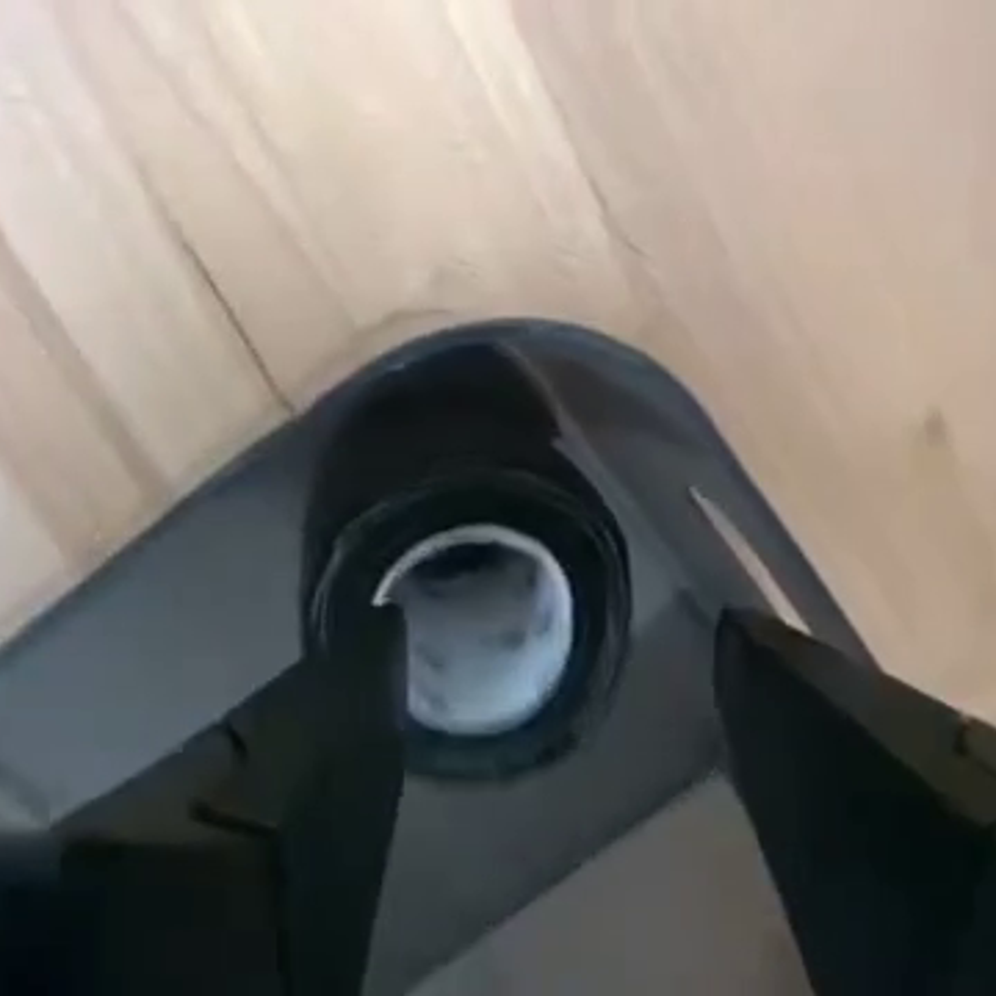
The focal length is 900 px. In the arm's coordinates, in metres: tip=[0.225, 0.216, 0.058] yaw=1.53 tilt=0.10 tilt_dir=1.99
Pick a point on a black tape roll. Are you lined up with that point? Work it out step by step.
Black tape roll: pixel (482, 430)
Spot straight below the gripper: (514, 488)
Offset right in the picture ≈ -0.005 m
Offset up in the picture ≈ 0.011 m
Picture right, in the arm's axes = (cos(yaw), sin(yaw)) = (cos(1.53), sin(1.53)) = (0.041, 0.999)
Picture up, in the arm's axes = (-sin(yaw), cos(yaw)) = (-0.999, 0.041)
Move = offset right × picture right + offset up × picture up = -0.005 × (0.041, 0.999) + 0.011 × (-0.999, 0.041) = (-0.011, -0.005) m
New position = tip + move = (0.225, 0.216) + (-0.011, -0.005) = (0.214, 0.211) m
Distance to move = √((-0.011)² + (-0.005)²) = 0.012 m
Lined up (within 0.02 m)? 0.012 < 0.02, so yes
